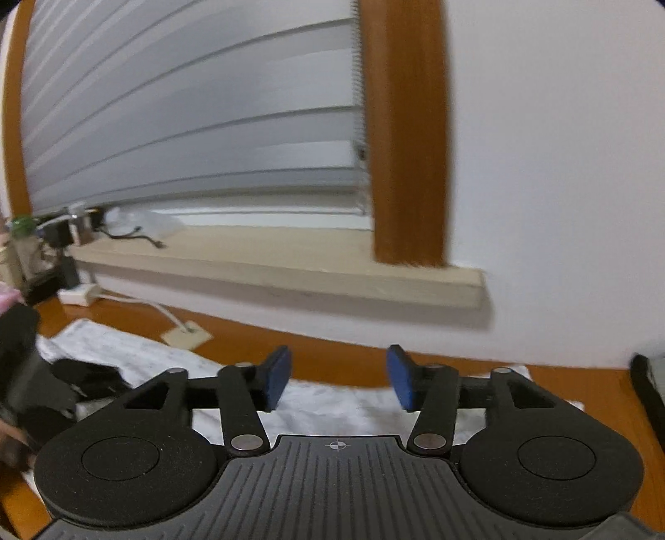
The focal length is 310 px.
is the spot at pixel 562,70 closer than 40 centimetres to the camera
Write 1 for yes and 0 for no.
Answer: 1
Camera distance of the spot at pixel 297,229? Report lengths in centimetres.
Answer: 42.4 centimetres.
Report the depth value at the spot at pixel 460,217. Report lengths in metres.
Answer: 0.267 metres.
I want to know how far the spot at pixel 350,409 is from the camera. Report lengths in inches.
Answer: 10.2 inches.
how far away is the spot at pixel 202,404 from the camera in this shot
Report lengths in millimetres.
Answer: 85 millimetres.
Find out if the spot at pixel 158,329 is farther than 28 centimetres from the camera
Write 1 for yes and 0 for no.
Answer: 1
